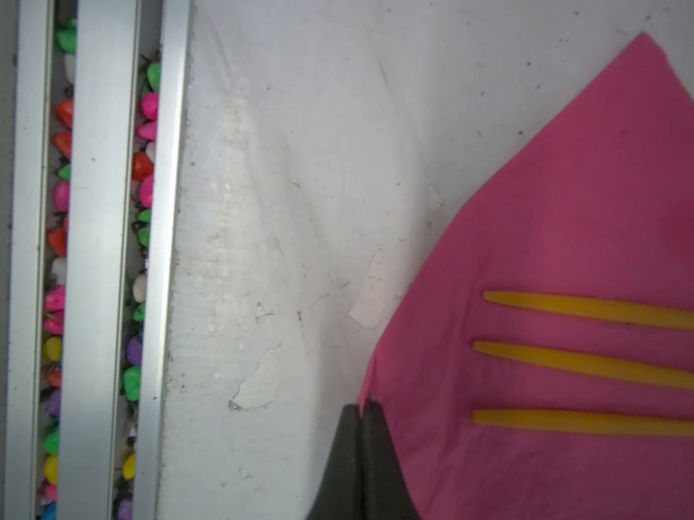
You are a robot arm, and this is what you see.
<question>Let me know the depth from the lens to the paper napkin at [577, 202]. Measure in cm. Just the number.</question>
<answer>12.0</answer>
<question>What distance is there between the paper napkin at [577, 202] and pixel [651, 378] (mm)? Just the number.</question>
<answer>84</answer>
